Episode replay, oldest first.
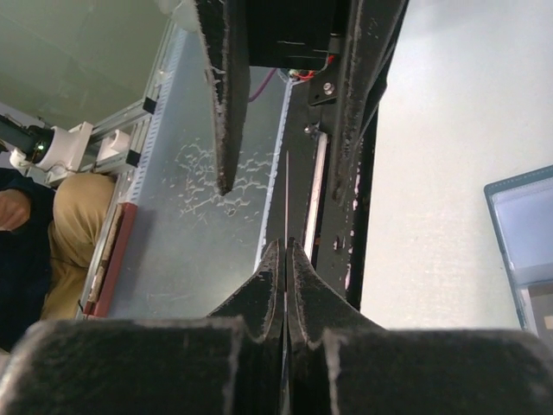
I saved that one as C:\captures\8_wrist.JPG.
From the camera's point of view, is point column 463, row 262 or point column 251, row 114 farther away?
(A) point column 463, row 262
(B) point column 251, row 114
B
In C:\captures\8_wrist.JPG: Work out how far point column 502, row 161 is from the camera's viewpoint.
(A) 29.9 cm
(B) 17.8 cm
A
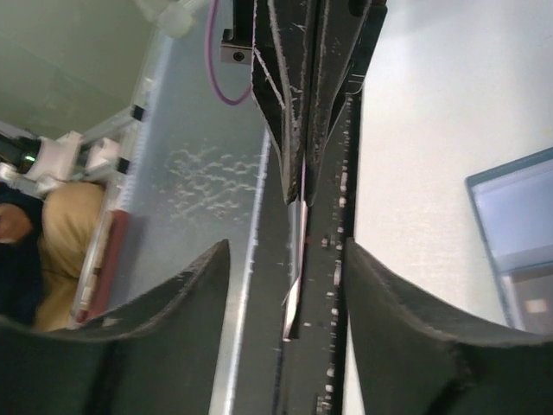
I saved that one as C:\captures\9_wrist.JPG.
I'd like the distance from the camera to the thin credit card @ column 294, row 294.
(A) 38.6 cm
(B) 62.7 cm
A
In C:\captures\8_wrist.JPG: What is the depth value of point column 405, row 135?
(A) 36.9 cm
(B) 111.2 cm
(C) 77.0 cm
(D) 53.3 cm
A
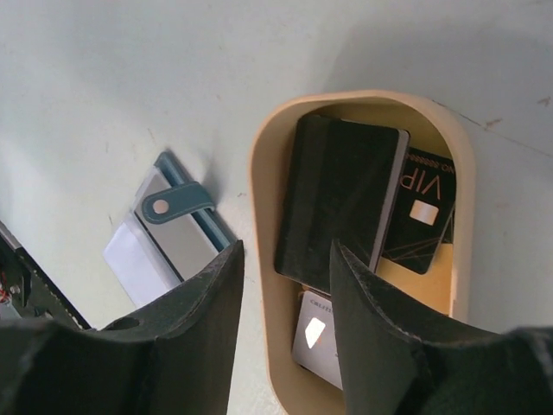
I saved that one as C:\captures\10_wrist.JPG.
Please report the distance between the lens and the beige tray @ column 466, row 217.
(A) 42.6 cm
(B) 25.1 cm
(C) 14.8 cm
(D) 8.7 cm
C
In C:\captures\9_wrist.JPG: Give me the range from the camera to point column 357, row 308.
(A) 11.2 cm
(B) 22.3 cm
A
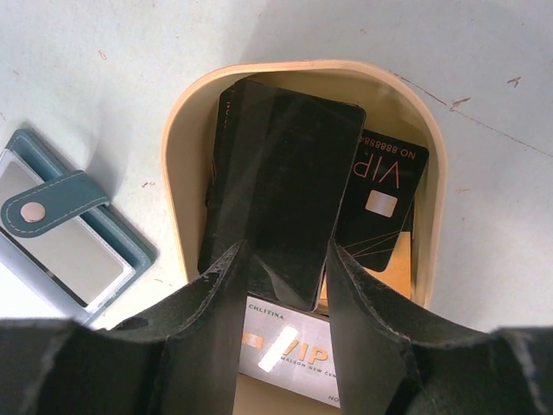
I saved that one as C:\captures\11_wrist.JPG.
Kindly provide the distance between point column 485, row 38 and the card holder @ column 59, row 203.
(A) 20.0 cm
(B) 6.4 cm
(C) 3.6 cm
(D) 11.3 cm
A
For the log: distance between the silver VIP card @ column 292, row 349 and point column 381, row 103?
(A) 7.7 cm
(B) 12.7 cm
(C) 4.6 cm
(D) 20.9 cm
B
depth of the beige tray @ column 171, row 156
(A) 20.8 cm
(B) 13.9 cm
B
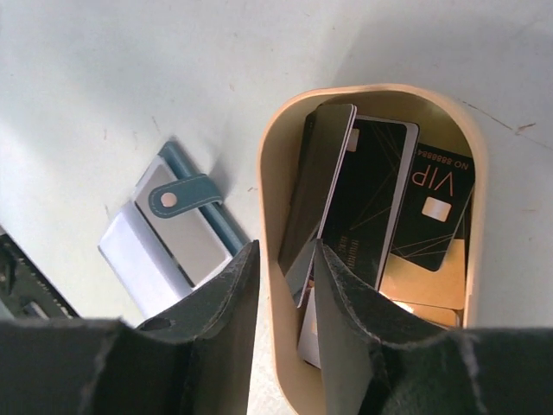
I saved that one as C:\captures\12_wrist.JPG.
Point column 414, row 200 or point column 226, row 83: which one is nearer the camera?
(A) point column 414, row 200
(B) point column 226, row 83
A
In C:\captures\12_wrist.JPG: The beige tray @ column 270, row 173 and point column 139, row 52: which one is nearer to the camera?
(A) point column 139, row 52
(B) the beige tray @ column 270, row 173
B
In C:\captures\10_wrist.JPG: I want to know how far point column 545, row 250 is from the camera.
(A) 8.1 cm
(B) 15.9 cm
B
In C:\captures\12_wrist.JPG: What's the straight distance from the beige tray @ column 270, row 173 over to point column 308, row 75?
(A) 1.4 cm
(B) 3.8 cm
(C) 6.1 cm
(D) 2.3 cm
C
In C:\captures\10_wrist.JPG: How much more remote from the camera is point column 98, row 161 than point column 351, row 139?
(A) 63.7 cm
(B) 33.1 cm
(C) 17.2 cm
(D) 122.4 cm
C
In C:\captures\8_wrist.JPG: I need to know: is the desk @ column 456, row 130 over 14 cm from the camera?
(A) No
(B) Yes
B
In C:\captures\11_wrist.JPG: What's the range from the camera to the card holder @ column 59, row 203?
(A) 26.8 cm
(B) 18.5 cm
B
